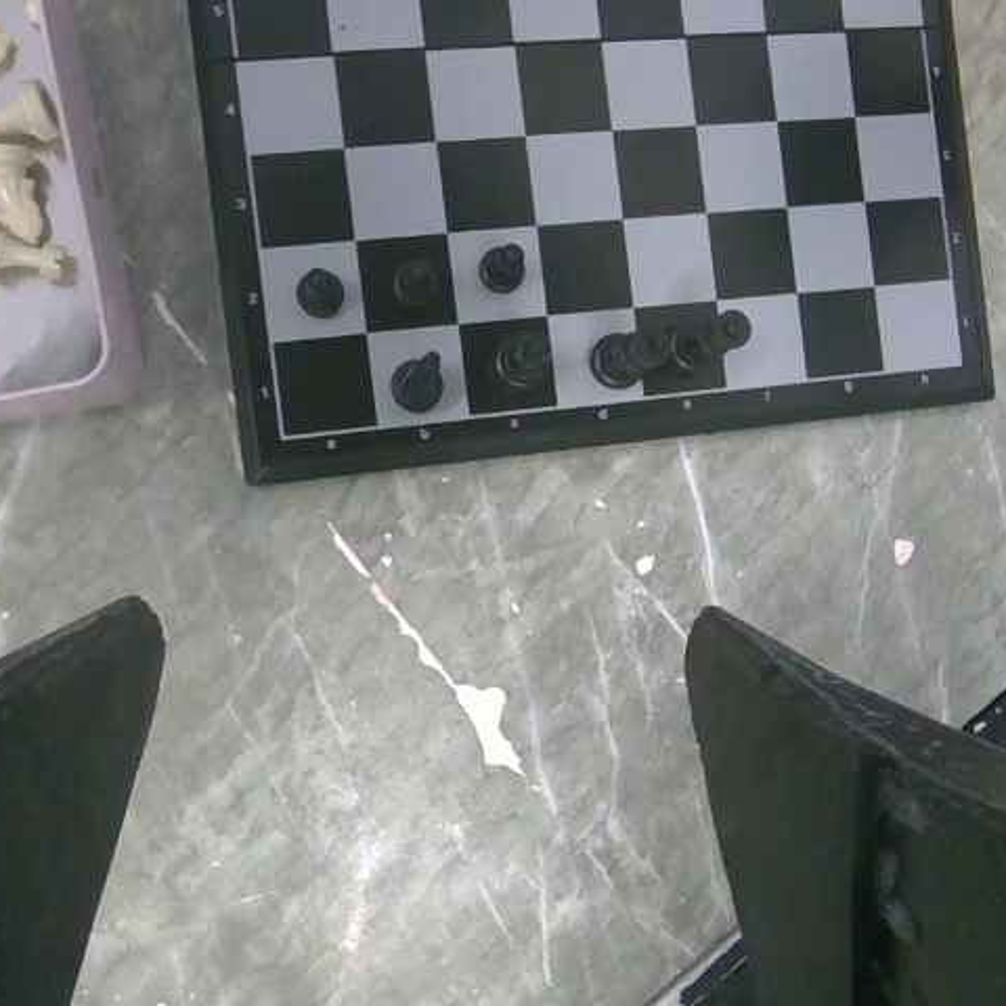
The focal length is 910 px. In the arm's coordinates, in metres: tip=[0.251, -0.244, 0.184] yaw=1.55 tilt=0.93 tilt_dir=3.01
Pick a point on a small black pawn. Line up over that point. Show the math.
Small black pawn: pixel (319, 288)
Where the gripper would land: (366, 571)
Error right in the image ~ -0.018 m
Error up in the image ~ 0.095 m
Image right, in the arm's axes = (cos(yaw), sin(yaw)) = (cos(1.55), sin(1.55)) = (0.021, 1.000)
Image up, in the arm's axes = (-sin(yaw), cos(yaw)) = (-1.000, 0.021)
Move = error right * image right + error up * image up = -0.018 * (0.021, 1.000) + 0.095 * (-1.000, 0.021) = (-0.095, -0.016) m
Goal = tip + move = (0.251, -0.244) + (-0.095, -0.016) = (0.156, -0.260) m
Distance to move = sqrt((-0.095)**2 + (-0.016)**2) = 0.096 m
Already lined up (within 0.02 m)? 0.096 >= 0.02, so no
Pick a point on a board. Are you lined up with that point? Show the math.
Board: pixel (703, 147)
Where the gripper would land: (366, 571)
Error right in the image ~ 0.117 m
Error up in the image ~ 0.154 m
Image right, in the arm's axes = (cos(yaw), sin(yaw)) = (cos(1.55), sin(1.55)) = (0.021, 1.000)
Image up, in the arm's axes = (-sin(yaw), cos(yaw)) = (-1.000, 0.021)
Move = error right * image right + error up * image up = 0.117 * (0.021, 1.000) + 0.154 * (-1.000, 0.021) = (-0.152, 0.120) m
Goal = tip + move = (0.251, -0.244) + (-0.152, 0.120) = (0.099, -0.124) m
Distance to move = sqrt((-0.152)**2 + 0.120**2) = 0.194 m
Lined up (within 0.02 m)? 0.194 >= 0.02, so no
